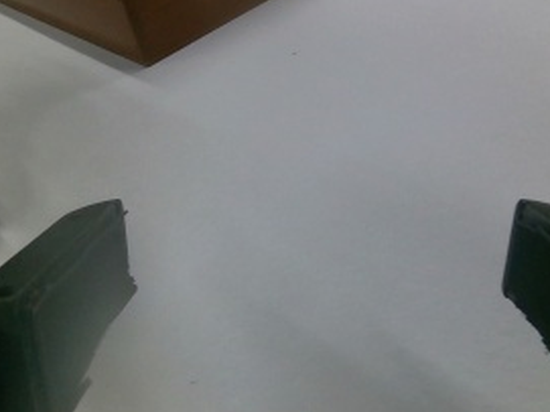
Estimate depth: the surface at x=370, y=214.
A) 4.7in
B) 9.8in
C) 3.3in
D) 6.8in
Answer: D) 6.8in
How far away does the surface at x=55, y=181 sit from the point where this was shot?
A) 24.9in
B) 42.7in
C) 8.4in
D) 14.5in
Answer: C) 8.4in
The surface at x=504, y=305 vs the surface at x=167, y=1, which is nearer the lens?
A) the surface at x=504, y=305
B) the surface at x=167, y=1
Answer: A) the surface at x=504, y=305
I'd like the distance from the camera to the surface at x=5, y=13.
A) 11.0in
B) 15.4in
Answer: B) 15.4in
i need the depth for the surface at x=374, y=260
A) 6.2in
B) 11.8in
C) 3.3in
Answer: A) 6.2in
